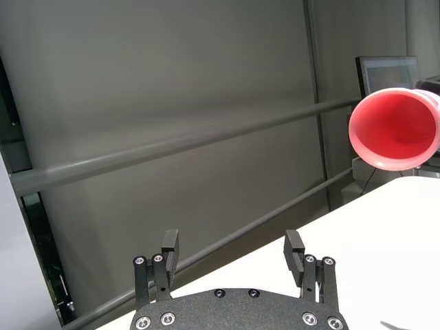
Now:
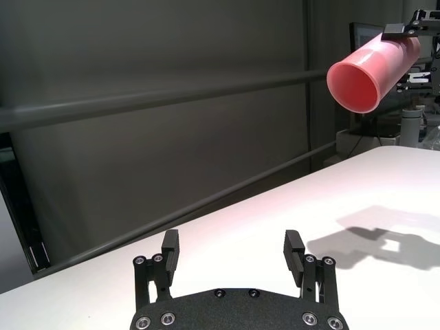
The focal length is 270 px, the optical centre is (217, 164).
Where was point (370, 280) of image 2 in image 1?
out of view
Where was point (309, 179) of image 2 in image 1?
[331, 219]
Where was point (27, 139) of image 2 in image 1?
[54, 191]
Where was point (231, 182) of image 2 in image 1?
[249, 217]
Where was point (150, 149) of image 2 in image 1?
[169, 191]
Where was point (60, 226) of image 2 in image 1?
[84, 274]
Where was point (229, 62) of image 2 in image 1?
[240, 101]
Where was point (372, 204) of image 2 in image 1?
[399, 246]
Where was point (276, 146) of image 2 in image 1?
[292, 177]
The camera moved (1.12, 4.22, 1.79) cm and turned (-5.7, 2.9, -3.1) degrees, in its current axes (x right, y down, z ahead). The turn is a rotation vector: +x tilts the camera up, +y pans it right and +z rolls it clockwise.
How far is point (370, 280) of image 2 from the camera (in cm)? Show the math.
In image 1: out of view, so can't triangulate
Depth by eye ≈ 32.0 cm
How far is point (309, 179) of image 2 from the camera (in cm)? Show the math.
In image 1: (331, 219)
Lens distortion: small
With the camera's turn undone = (331, 219) rotated by (5.7, -2.9, 3.1) degrees = (311, 196)
Parallax in y = 196 - 179 = 17 px
Pixels from centre = 196 - 164 = 32 px
Depth = (focal length × move down - pixels from centre × move ahead) / parallax = (270 × 4.22 - 32 × 1.79) / 17 = (1139.4 - 57.28) / 17 = 1082.12 / 17 = 63.7 cm
